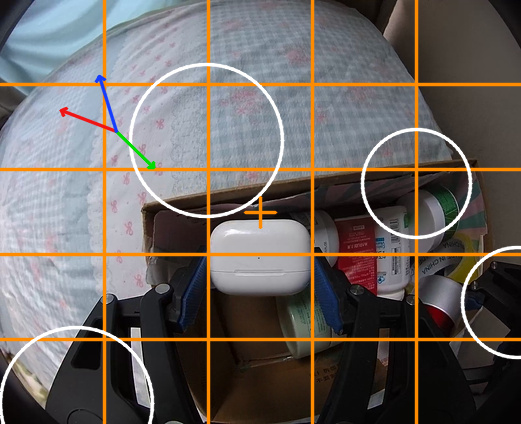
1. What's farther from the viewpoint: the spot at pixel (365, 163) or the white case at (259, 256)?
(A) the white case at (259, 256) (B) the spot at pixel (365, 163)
(B)
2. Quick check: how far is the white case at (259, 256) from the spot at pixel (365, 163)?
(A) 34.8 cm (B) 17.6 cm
(B)
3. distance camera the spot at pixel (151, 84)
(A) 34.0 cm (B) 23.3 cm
(B)
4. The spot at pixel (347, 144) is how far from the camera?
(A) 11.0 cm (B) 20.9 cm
(B)
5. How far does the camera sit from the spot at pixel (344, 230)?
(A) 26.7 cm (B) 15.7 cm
(B)
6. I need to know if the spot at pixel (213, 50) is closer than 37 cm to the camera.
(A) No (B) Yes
(B)
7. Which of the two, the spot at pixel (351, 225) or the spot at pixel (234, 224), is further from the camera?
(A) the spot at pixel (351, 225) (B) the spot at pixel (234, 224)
(A)
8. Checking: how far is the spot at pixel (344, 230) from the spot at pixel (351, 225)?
0.8 cm
